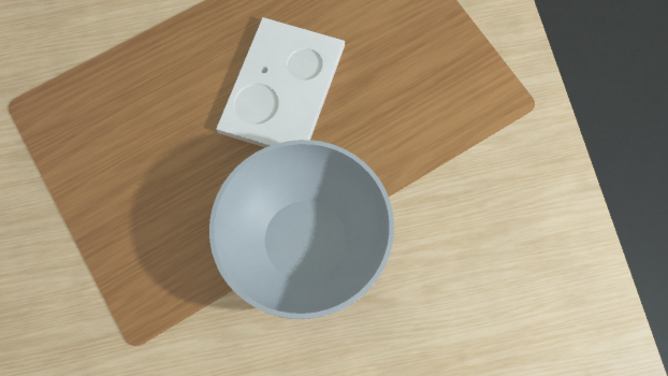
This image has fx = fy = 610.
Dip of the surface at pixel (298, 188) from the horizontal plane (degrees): 33
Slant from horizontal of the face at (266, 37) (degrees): 0
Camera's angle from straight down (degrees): 19
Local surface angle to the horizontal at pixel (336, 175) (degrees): 49
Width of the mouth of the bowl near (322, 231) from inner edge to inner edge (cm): 16.8
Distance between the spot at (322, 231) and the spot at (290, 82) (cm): 17.6
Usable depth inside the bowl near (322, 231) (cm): 5.7
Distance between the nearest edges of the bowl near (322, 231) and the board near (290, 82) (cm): 2.3
